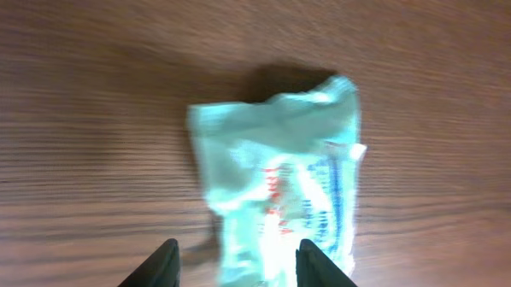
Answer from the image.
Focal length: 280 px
Input: Which direction along the image's vertical axis must the gripper shift to point at the teal packet at (280,150)?
Output: up
